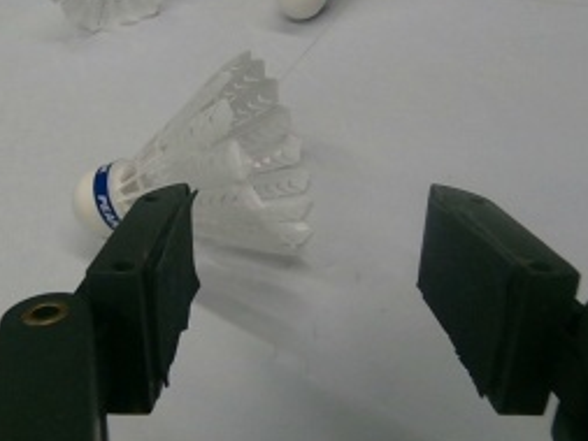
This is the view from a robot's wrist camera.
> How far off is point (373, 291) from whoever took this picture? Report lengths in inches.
approx. 6.2 in
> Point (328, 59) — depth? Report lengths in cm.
approx. 23.3 cm
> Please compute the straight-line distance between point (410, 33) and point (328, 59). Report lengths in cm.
approx. 4.1 cm
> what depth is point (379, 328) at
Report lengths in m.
approx. 0.149 m
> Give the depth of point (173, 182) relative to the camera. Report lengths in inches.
approx. 5.8 in
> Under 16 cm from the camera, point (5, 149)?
no
